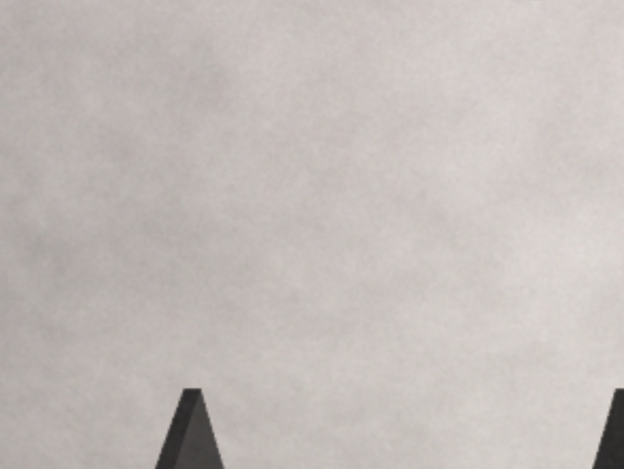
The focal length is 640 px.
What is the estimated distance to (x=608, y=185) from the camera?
205 mm

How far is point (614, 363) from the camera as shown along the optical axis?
24.2 centimetres

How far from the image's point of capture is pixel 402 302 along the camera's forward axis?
0.793ft

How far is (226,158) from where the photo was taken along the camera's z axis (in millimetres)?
222

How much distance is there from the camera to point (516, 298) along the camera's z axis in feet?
0.77

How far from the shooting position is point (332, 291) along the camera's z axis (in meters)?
0.24

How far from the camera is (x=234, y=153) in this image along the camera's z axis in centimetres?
22.1

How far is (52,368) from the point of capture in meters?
0.29
